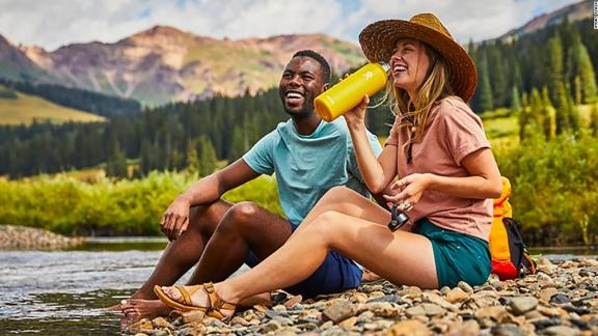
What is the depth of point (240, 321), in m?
4.789
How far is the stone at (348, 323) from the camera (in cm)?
400.4
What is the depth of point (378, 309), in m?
4.066
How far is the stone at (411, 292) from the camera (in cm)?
454.7
